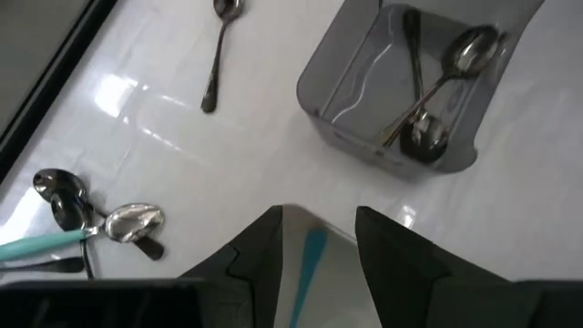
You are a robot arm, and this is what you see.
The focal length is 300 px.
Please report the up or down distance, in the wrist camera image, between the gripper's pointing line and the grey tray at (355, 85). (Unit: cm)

up: 3.0 cm

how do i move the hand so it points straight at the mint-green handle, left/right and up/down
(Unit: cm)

left: 30.5 cm / down: 13.6 cm

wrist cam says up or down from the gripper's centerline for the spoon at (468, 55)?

up

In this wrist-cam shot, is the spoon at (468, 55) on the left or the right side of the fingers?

right

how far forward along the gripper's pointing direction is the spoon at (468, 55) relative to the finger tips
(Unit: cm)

20.8 cm

